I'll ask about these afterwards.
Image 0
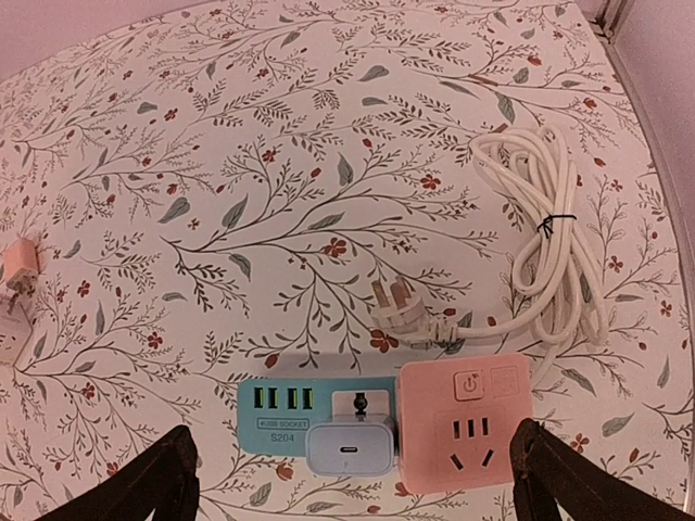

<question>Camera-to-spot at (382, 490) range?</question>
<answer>0.212 metres</answer>
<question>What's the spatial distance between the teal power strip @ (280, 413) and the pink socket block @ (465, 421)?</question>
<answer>0.115 metres</answer>
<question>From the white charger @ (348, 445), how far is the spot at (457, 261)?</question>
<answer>0.153 metres</answer>
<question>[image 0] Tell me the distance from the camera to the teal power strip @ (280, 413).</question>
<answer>0.208 metres</answer>
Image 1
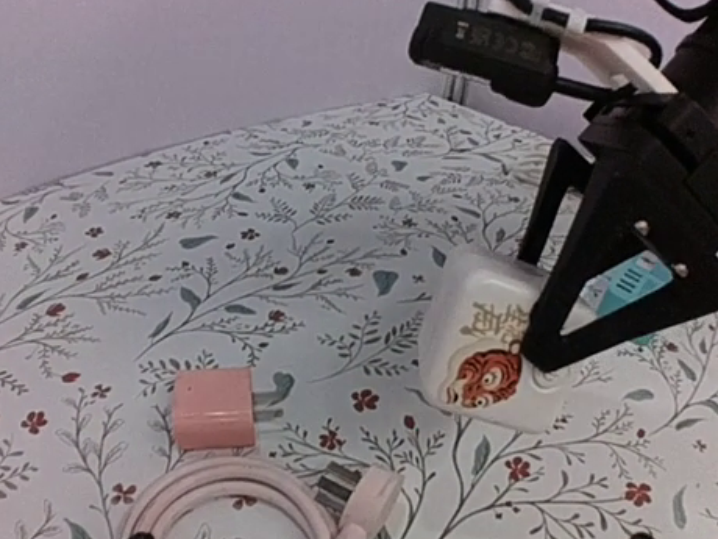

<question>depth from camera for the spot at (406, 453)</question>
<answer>0.273 metres</answer>
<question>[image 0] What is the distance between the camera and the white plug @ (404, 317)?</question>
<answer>0.218 metres</answer>
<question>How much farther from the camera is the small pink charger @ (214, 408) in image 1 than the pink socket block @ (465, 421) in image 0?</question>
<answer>0.115 metres</answer>
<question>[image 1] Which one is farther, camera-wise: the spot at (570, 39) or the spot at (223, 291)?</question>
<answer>the spot at (223, 291)</answer>
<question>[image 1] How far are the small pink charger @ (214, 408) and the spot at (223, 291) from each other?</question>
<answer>0.136 metres</answer>
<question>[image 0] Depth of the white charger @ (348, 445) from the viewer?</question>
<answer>0.160 metres</answer>
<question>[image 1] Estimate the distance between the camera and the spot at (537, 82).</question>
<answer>0.171 metres</answer>
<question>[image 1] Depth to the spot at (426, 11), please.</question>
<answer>0.174 metres</answer>
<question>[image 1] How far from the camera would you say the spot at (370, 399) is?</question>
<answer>0.305 metres</answer>
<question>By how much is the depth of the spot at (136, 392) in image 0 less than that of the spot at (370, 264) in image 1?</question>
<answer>0.168 metres</answer>
